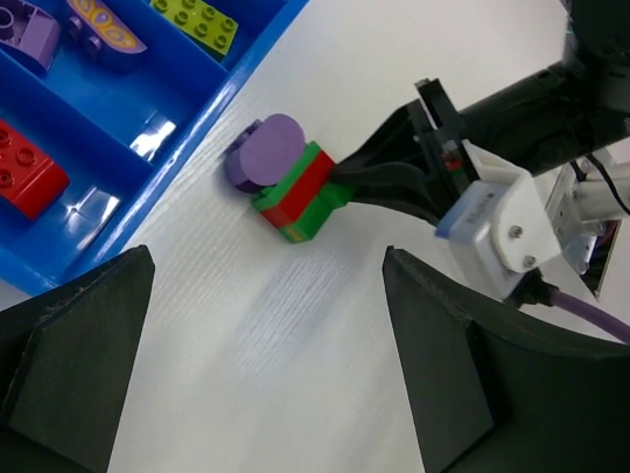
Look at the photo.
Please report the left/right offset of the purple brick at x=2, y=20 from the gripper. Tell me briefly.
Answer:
Should be 16.5 centimeters to the left.
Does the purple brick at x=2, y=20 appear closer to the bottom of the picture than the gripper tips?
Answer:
No.
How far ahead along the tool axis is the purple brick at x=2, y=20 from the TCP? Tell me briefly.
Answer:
18.2 centimeters ahead.
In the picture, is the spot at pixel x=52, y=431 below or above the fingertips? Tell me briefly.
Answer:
In the picture, the spot at pixel x=52, y=431 is below the fingertips.
